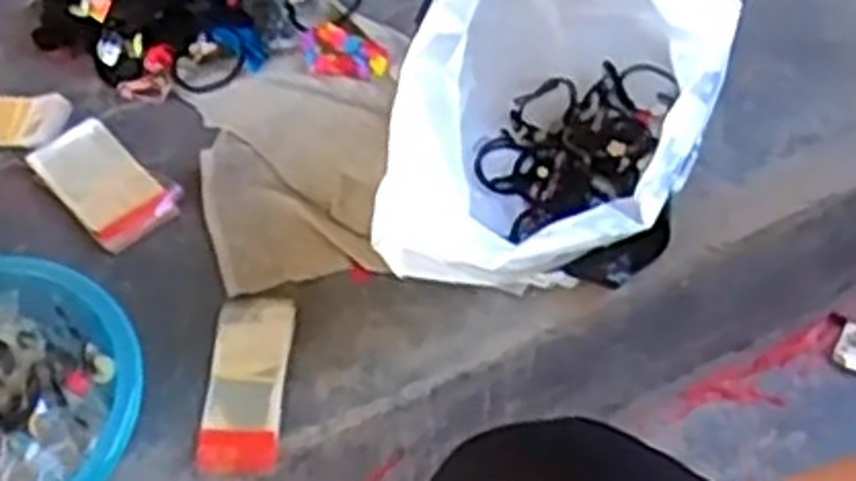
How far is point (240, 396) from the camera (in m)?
0.817
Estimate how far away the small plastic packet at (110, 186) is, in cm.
94.9
